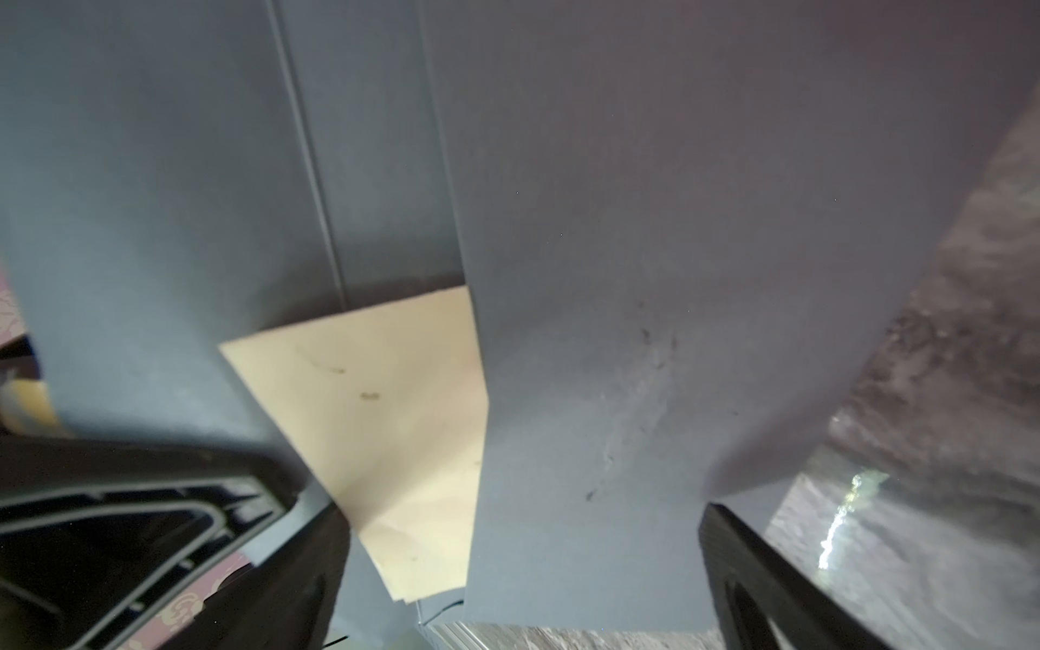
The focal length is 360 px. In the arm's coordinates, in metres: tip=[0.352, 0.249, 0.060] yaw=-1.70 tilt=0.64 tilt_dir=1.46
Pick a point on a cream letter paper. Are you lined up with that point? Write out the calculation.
Cream letter paper: at (389, 428)
Spot straight below the gripper: (548, 492)
Error right in the image ≈ -0.027 m
Error up in the image ≈ 0.029 m
Image right, in the arm's axes = (cos(yaw), sin(yaw)) = (cos(-1.70), sin(-1.70)) = (-0.129, -0.992)
Image up, in the arm's axes = (-sin(yaw), cos(yaw)) = (0.992, -0.129)
Move = error right × image right + error up × image up = -0.027 × (-0.129, -0.992) + 0.029 × (0.992, -0.129) = (0.032, 0.023) m
Target = tip + move = (0.352, 0.249) + (0.032, 0.023) = (0.384, 0.272) m
Length of the move = √(0.032² + 0.023²) = 0.039 m
Lined up (within 0.02 m)? 0.039 ≥ 0.02, so no
